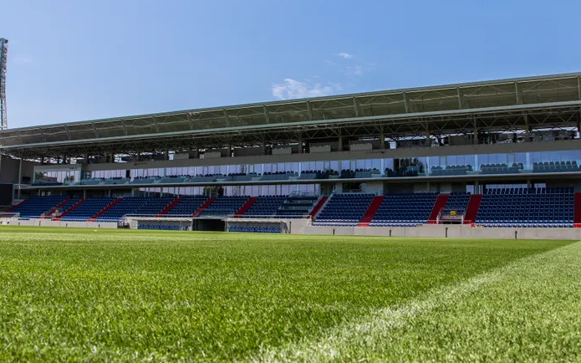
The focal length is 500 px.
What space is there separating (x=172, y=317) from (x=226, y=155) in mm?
42365

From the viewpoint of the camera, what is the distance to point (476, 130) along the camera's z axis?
3654 centimetres

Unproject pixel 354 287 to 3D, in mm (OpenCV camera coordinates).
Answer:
(428, 714, 3453)

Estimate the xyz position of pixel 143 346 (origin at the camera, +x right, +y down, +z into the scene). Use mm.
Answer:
(-483, 538, 1645)

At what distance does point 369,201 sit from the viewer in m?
37.5

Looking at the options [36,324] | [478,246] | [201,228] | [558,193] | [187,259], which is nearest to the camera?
[36,324]

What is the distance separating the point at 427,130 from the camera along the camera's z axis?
37741 mm

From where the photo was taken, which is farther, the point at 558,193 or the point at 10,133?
the point at 10,133

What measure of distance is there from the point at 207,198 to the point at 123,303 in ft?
137

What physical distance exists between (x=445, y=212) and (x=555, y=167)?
24.9ft

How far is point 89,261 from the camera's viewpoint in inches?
195

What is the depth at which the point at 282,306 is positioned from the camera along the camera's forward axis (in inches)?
100

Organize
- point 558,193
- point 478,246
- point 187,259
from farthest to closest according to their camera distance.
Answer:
point 558,193 → point 478,246 → point 187,259

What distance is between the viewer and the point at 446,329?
6.83ft

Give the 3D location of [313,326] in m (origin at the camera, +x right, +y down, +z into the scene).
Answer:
(0.09, 0.59, 2.09)

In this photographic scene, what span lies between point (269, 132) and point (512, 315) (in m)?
39.1

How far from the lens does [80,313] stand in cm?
212

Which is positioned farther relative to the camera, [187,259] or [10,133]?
[10,133]

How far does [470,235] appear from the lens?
3123cm

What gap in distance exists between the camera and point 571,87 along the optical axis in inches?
1235

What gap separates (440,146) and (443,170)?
1.78 meters

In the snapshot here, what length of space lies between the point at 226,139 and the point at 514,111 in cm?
2300
